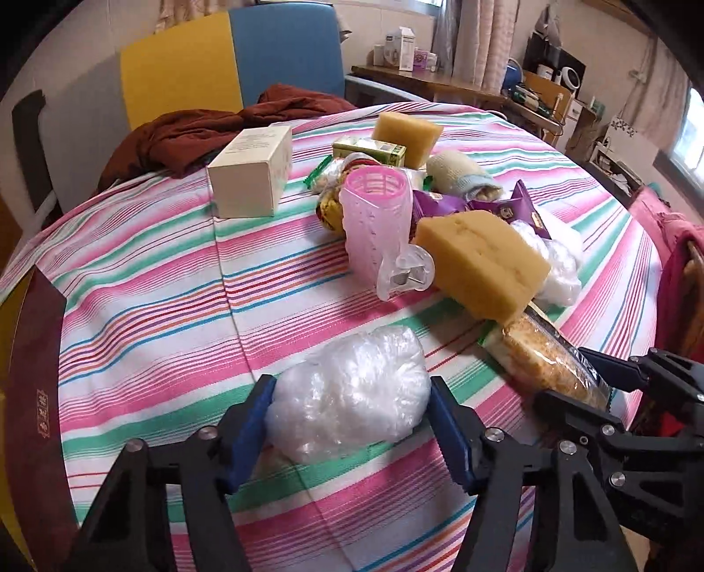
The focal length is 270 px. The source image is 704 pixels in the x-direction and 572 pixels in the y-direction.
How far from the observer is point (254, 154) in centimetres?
17.4

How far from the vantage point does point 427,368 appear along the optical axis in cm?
13.4

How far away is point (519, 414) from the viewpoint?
0.387ft

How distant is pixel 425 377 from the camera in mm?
106

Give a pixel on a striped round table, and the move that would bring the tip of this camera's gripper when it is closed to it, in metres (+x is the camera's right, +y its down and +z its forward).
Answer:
(154, 308), offset (-0.129, -0.034, 0.015)

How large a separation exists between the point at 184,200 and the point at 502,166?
407 mm

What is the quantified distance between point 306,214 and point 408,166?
0.474ft

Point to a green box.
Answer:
(370, 152)

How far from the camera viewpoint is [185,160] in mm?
239

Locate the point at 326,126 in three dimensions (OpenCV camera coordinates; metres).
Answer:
(-0.036, -0.276, 0.343)

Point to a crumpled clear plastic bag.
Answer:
(352, 392)

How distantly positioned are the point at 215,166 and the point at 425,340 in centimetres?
19.0

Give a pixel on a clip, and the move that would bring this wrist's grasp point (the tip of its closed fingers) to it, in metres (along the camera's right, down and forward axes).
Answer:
(418,262), offset (0.032, -0.055, -0.008)

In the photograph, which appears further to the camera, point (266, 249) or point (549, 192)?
point (549, 192)

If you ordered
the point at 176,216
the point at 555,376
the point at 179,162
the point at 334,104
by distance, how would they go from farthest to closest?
the point at 334,104
the point at 179,162
the point at 176,216
the point at 555,376

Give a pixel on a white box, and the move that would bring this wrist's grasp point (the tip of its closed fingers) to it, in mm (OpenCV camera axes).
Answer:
(251, 176), offset (-73, -132, 45)

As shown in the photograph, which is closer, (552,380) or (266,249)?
(552,380)

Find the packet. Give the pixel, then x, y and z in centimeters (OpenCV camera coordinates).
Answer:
(550, 361), at (10.7, 2.9, 11.3)

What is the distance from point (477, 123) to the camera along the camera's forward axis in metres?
0.423

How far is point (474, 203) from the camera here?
0.194m

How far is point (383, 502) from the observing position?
94mm

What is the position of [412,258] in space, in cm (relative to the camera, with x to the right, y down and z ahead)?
(2.9, -2.3, 12.3)

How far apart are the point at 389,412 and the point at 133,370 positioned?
0.147m
